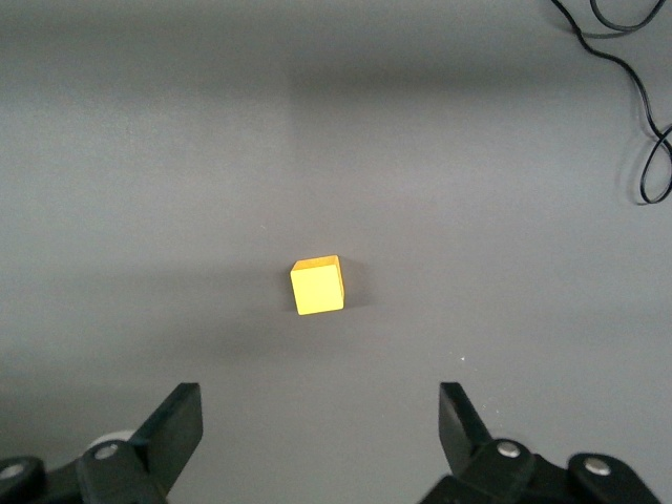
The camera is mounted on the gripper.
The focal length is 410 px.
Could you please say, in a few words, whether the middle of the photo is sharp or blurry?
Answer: Sharp and clear
I want to know how far the spot at x=442, y=131 is from the camera. In inches, please. A rough figure will do. Leave out the unit.
Answer: 18
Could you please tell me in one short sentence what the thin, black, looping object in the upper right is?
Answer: It is a black cable.
As seen in the photo, which lies farther from the camera: the block located at x=316, y=285 or the spot at x=297, y=370?
Answer: spot at x=297, y=370
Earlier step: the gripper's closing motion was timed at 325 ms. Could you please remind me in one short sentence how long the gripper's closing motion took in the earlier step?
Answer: The gripper's closing motion took 325 ms.
How far away from the viewer does the spot at x=133, y=255 sit? In inches, please. A rough figure will do. Leave out the unit.
Answer: 19
Where along the depth axis is the spot at x=362, y=216, counting from the camera? In inches, please. A rough figure will do. Leave out the unit.
Answer: 18
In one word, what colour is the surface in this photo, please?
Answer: Grey
